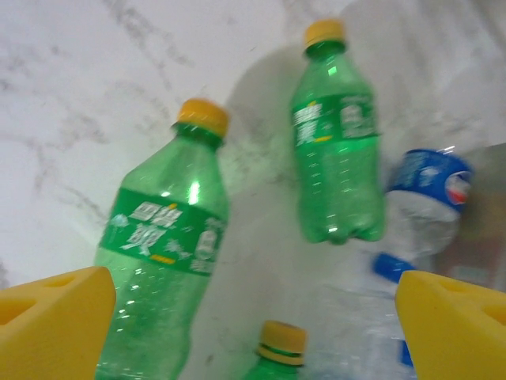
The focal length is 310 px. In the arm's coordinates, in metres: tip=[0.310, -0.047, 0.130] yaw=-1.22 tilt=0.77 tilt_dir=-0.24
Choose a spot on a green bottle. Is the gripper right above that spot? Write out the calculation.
Green bottle: pixel (161, 261)
Where the gripper would land: (196, 261)
Error right in the image ≈ -0.016 m
Error up in the image ≈ 0.000 m
Image right, in the arm's axes = (cos(yaw), sin(yaw)) = (cos(-1.22), sin(-1.22)) = (0.344, -0.939)
Image up, in the arm's axes = (-sin(yaw), cos(yaw)) = (0.939, 0.344)
Move = error right · image right + error up · image up = -0.016 · (0.344, -0.939) + 0.000 · (0.939, 0.344) = (-0.006, 0.015) m
Goal = tip + move = (0.310, -0.047) + (-0.006, 0.015) = (0.304, -0.032) m
Length of the move = √((-0.006)² + 0.015²) = 0.016 m
Lined up (within 0.02 m)? 0.016 < 0.02, so yes
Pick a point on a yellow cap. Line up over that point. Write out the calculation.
Yellow cap: pixel (281, 343)
Where the gripper would land: (196, 261)
Error right in the image ≈ 0.062 m
Error up in the image ≈ -0.057 m
Image right, in the arm's axes = (cos(yaw), sin(yaw)) = (cos(-1.22), sin(-1.22)) = (0.344, -0.939)
Image up, in the arm's axes = (-sin(yaw), cos(yaw)) = (0.939, 0.344)
Move = error right · image right + error up · image up = 0.062 · (0.344, -0.939) + (-0.057) · (0.939, 0.344) = (-0.032, -0.078) m
Goal = tip + move = (0.310, -0.047) + (-0.032, -0.078) = (0.278, -0.125) m
Length of the move = √((-0.032)² + (-0.078)²) = 0.084 m
Lined up already (within 0.02 m)? 0.084 ≥ 0.02, so no
